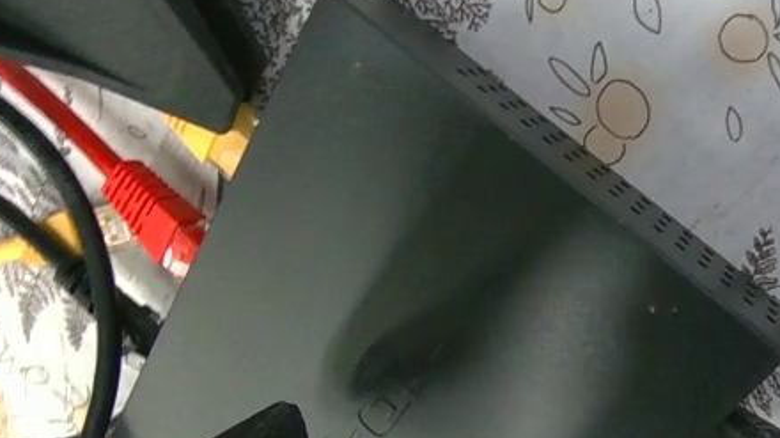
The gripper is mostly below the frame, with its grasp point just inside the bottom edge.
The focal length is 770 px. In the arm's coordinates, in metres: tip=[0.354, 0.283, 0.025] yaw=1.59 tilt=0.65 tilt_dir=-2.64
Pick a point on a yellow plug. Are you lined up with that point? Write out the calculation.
Yellow plug: at (224, 148)
Spot straight below the gripper: (501, 418)
Gap right in the image ~ -0.064 m
Gap up in the image ~ 0.049 m
Image right, in the arm's axes = (cos(yaw), sin(yaw)) = (cos(1.59), sin(1.59)) = (-0.019, 1.000)
Image up, in the arm's axes = (-sin(yaw), cos(yaw)) = (-1.000, -0.019)
Move = gap right * image right + gap up * image up = -0.064 * (-0.019, 1.000) + 0.049 * (-1.000, -0.019) = (-0.048, -0.065) m
New position = tip + move = (0.354, 0.283) + (-0.048, -0.065) = (0.306, 0.218) m
Distance to move = sqrt((-0.048)**2 + (-0.065)**2) = 0.081 m
Lined up (within 0.02 m)? 0.081 >= 0.02, so no
